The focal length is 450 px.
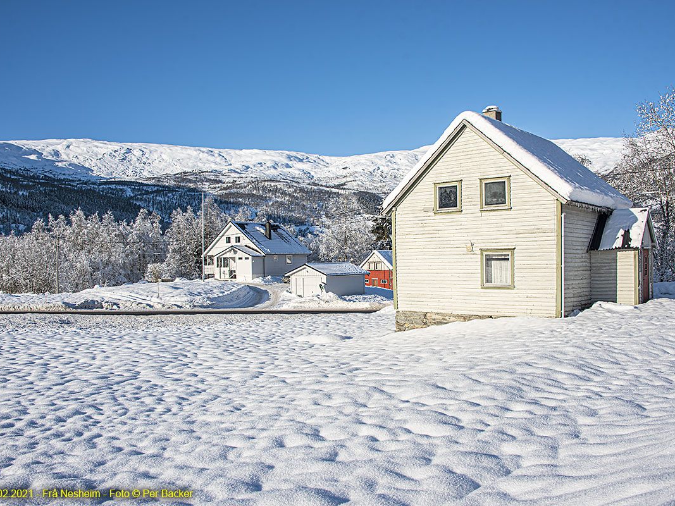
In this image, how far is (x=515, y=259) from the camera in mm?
15105

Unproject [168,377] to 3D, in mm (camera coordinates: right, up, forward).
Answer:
(-3975, -2945, 10802)

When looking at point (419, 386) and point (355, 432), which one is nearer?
point (355, 432)

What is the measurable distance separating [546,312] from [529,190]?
13.4 feet

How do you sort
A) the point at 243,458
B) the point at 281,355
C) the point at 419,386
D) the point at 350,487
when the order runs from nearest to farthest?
1. the point at 350,487
2. the point at 243,458
3. the point at 419,386
4. the point at 281,355

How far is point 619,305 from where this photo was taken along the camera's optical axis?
14786mm

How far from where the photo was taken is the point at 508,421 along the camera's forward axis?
587 centimetres

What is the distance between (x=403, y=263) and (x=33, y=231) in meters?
83.9

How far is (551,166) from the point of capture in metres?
15.2

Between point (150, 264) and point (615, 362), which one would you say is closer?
point (615, 362)

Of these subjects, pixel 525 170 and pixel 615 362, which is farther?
pixel 525 170

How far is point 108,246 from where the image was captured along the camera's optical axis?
69.0 m

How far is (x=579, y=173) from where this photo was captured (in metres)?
17.3

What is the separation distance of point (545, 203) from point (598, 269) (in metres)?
3.58

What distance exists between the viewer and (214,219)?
78109mm

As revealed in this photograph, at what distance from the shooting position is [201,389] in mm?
9519

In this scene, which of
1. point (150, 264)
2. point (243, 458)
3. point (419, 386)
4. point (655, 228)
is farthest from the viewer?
point (150, 264)

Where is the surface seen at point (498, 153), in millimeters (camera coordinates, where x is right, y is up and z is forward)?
(5572, 3438, 15500)

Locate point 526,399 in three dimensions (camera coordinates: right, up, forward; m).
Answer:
(2.84, -2.21, 6.75)

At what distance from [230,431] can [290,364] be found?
17.0 ft

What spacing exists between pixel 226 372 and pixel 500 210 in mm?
10263

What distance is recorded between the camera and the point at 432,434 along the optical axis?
564cm

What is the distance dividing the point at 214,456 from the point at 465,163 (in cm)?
1364
